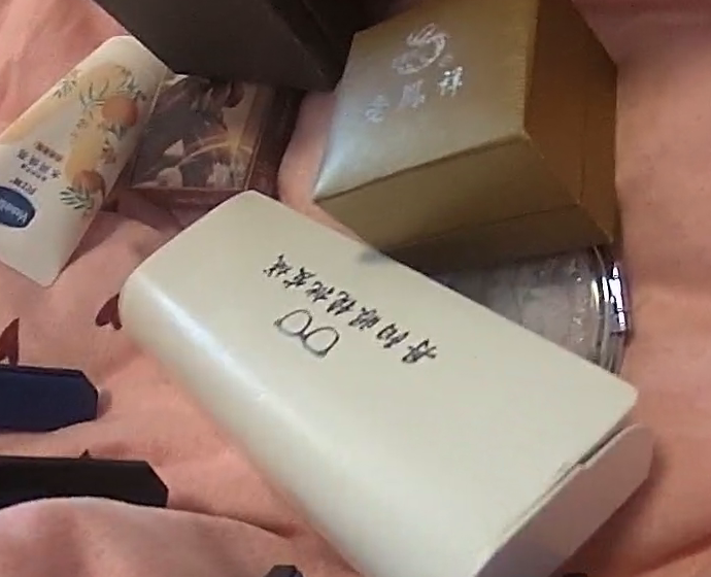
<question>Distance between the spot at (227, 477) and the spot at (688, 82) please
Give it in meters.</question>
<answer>About 0.154 meters</answer>
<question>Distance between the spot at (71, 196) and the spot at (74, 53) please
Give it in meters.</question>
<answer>About 0.085 meters</answer>
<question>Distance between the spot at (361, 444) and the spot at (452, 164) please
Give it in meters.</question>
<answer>About 0.061 meters</answer>
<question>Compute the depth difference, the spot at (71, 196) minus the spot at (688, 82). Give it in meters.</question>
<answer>About 0.102 meters</answer>
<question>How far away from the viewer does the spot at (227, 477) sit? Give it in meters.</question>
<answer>About 0.197 meters</answer>
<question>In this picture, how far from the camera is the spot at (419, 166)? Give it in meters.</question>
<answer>About 0.164 meters</answer>
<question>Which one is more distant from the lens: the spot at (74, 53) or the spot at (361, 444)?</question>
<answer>The spot at (74, 53)</answer>
